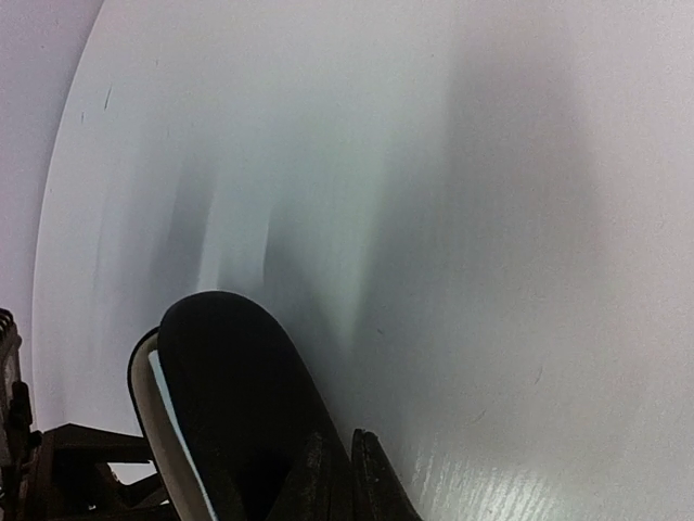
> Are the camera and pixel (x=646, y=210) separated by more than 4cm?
Yes
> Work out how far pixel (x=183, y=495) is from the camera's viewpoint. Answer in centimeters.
Approximately 10cm
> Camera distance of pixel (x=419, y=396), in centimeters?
Approximately 12cm
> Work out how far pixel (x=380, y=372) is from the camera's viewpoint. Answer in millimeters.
Approximately 131mm
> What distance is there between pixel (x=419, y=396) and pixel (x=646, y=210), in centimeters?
Approximately 10cm
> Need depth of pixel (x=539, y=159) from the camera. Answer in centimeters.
Approximately 11cm
